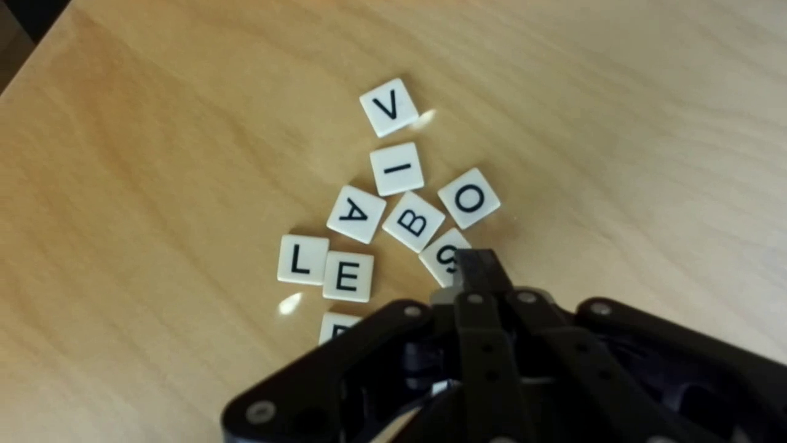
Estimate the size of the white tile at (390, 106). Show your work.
Physical size: about 1.9 cm
Endpoints: (368, 118), (410, 97)
Apparent size = sqrt((410 - 368)^2 + (118 - 97)^2) = 47 px
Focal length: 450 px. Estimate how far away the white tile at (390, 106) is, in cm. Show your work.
Distance from the camera = focal length * physical size / apparent size = 450 * 1.9 / 47 = 18.2 cm
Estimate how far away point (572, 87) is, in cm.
18.4
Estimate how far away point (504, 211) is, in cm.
18.1
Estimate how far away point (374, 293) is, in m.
0.180
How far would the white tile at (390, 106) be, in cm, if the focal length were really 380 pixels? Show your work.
Distance from the camera = focal length * physical size / apparent size = 380 * 1.9 / 47 = 15.4 cm
